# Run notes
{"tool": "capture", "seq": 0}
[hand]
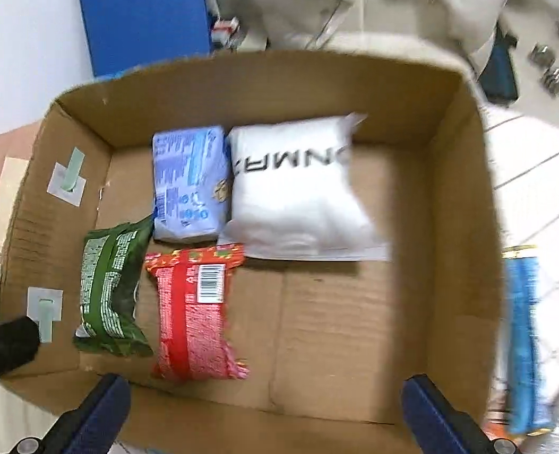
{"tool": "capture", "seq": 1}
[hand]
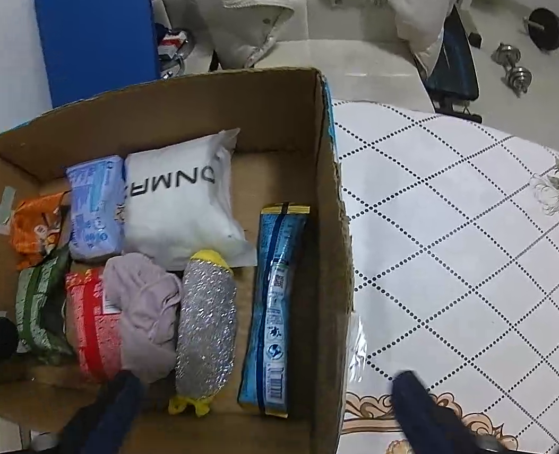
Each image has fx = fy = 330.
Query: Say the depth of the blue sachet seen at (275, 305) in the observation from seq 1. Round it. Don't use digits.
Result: Ten inches.
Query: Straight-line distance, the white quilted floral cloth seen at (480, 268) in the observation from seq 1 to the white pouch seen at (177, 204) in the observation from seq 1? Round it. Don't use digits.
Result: Eleven inches.
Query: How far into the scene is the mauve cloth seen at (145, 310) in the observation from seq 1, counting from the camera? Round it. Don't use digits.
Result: Nine inches.
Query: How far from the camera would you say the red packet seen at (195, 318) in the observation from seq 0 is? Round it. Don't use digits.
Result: Nine inches.
